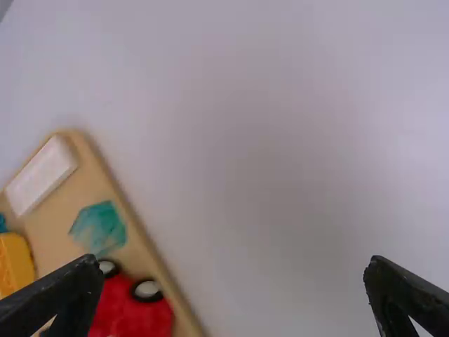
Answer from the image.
**Question:** How far away along the pointing direction is the teal block at pixel (99, 226) from the gripper fingertips (cm)? Number only.
**Answer:** 9.9

**Question:** Depth of the white block at pixel (42, 175) from the viewer (cm)? Number only.
**Answer:** 24.1

**Question:** How far does the hand need to go straight ahead to be even with the orange-yellow block at pixel (15, 263) (cm)? Number only.
**Answer:** 13.4

**Question:** For alignment with the white block at pixel (42, 175), would you move the gripper left or right?
**Answer:** left

